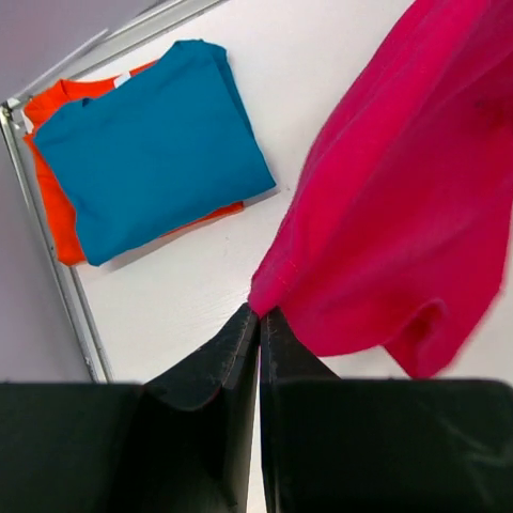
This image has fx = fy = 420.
The estimated width of the folded blue t-shirt seen at column 154, row 160 is 24.2 centimeters.
The camera sees the folded blue t-shirt seen at column 154, row 160 at a depth of 48.5 centimeters.
The distance between the lens and the orange t-shirt seen at column 51, row 214 is 51.4 centimeters.
